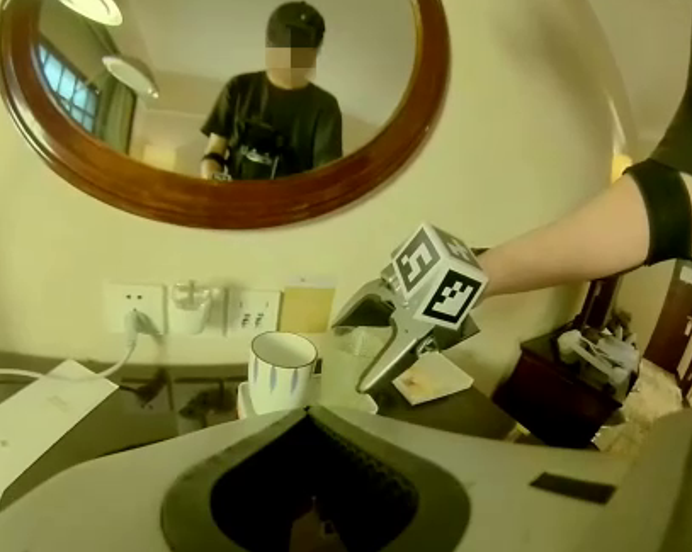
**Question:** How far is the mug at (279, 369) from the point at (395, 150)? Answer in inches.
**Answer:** about 15.7 inches

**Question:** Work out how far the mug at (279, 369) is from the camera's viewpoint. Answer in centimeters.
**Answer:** about 25.2 centimeters

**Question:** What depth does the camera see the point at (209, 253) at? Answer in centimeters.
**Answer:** about 35.6 centimeters

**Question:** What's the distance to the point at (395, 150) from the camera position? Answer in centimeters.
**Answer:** about 43.3 centimeters

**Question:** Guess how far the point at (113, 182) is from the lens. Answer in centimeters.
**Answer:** about 23.9 centimeters

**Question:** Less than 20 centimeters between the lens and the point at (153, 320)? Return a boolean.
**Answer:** false

